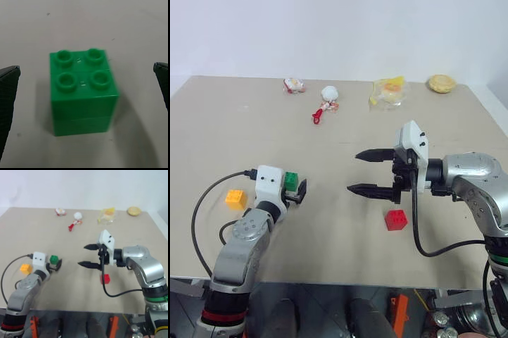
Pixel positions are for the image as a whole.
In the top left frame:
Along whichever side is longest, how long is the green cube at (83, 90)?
approximately 4.7 centimeters
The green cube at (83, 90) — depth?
approximately 9.5 centimeters
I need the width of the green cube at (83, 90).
approximately 3.3 centimeters
